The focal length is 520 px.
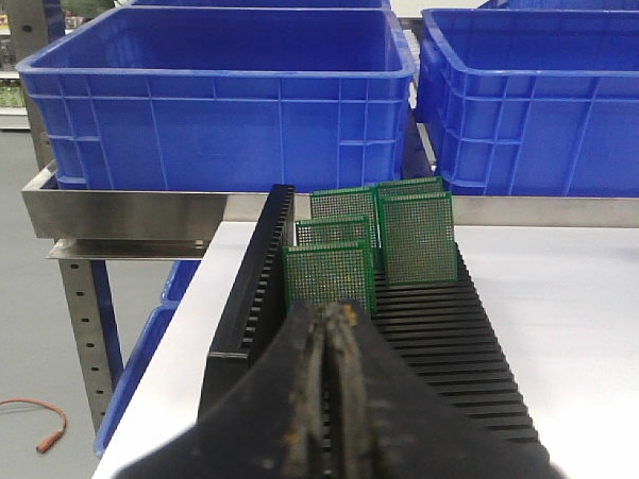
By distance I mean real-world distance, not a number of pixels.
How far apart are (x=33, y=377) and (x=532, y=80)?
153.6cm

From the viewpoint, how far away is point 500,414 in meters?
0.305

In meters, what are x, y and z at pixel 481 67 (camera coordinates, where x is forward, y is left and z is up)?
(0.817, -0.256, 0.273)

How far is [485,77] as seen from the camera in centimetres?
52.9

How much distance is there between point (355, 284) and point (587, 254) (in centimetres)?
31.2

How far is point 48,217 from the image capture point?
63.5 cm

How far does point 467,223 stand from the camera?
0.620 meters

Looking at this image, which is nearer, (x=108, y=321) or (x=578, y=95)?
(x=578, y=95)

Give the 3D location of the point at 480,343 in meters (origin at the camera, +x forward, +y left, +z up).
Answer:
(0.364, -0.111, -0.072)

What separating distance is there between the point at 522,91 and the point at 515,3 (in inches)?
57.05

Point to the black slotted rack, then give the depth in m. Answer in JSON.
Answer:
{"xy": [451, 337], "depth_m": 0.373}

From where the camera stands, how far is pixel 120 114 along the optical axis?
1.849 ft

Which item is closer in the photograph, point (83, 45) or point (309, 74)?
point (309, 74)

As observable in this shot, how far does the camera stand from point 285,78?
0.532 m

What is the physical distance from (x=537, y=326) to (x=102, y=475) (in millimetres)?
339

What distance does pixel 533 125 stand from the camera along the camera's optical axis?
562 millimetres

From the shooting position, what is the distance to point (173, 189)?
24.46 inches

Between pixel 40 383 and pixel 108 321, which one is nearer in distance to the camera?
pixel 108 321
